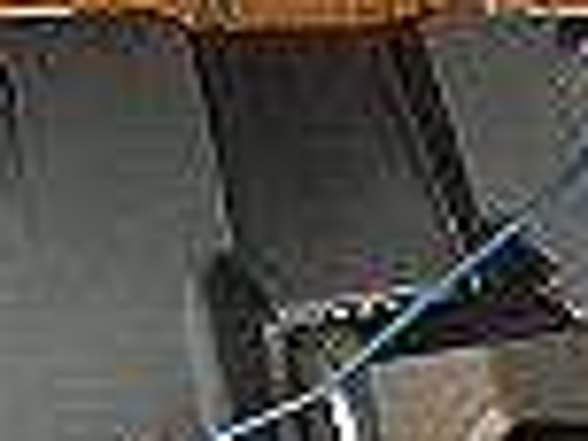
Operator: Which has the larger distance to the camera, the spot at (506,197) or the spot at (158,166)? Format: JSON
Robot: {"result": "spot at (506,197)"}
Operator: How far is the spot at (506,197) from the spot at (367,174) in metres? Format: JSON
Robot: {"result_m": 0.11}
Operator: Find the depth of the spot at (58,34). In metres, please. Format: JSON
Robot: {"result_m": 0.46}
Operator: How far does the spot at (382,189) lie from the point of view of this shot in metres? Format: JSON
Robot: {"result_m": 0.53}
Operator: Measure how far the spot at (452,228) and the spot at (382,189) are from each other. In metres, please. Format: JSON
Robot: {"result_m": 0.06}
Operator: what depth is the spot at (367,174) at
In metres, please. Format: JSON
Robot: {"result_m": 0.53}
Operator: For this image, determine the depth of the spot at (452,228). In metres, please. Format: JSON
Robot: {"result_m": 0.53}
